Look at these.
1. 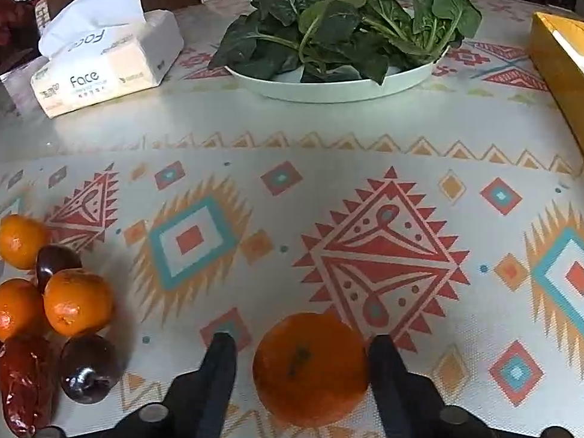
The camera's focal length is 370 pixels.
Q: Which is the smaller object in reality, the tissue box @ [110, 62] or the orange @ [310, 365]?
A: orange
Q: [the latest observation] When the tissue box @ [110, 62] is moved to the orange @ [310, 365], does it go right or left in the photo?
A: right
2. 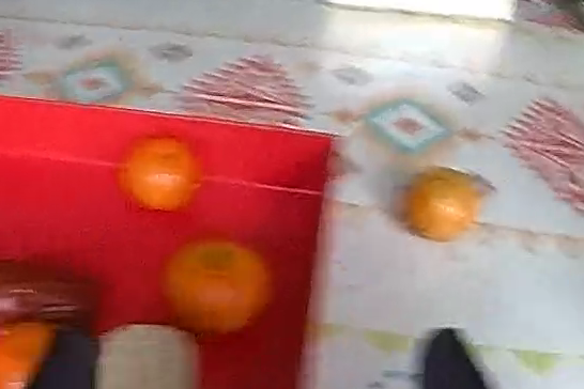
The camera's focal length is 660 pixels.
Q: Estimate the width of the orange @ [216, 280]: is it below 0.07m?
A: yes
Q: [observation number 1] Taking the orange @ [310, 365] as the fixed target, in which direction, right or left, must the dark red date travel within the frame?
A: right
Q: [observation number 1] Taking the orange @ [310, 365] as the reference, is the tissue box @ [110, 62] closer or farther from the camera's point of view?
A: farther
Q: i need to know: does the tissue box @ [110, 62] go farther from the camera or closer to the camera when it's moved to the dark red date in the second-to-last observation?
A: closer
